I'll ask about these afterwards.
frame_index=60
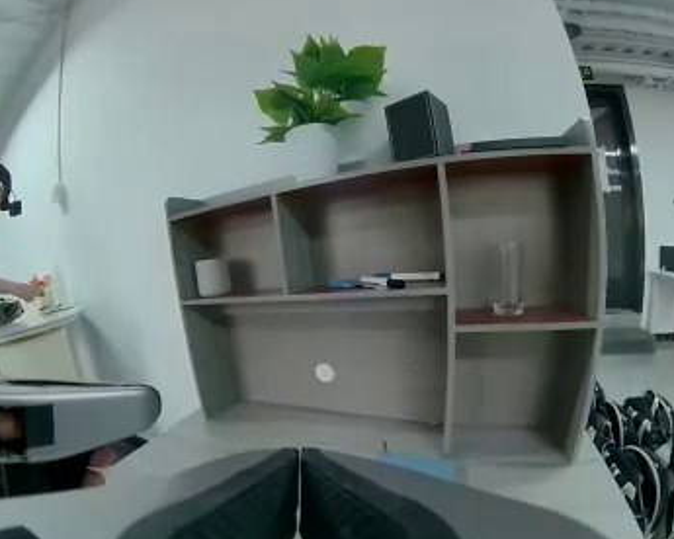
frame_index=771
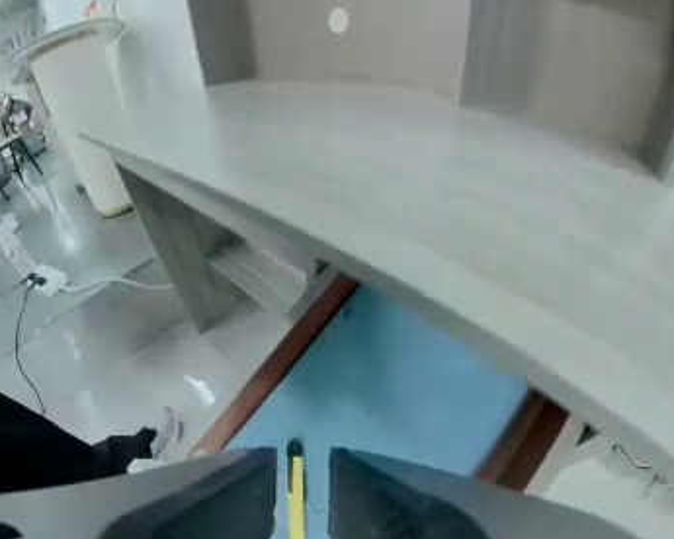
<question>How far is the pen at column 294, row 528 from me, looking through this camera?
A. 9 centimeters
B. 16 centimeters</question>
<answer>B</answer>
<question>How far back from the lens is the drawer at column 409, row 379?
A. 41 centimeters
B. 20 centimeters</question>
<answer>B</answer>
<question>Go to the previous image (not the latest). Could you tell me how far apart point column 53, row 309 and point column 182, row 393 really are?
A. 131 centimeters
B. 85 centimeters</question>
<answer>B</answer>
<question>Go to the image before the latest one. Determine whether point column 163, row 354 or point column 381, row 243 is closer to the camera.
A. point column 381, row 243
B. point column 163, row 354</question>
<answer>A</answer>
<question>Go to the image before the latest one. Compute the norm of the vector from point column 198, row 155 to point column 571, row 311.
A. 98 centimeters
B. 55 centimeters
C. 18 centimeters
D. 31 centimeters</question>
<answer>A</answer>
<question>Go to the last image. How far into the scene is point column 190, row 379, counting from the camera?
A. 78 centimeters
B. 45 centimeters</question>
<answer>A</answer>
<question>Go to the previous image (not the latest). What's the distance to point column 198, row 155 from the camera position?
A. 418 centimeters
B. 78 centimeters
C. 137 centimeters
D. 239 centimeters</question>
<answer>B</answer>
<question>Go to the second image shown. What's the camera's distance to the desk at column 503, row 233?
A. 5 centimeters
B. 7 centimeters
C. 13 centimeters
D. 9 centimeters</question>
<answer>C</answer>
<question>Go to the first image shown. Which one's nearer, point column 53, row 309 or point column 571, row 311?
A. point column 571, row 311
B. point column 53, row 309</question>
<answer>A</answer>
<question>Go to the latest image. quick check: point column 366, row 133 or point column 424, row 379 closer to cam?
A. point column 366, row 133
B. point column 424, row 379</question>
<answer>B</answer>
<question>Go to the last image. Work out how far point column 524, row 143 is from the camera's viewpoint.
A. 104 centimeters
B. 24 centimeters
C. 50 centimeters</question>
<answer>B</answer>
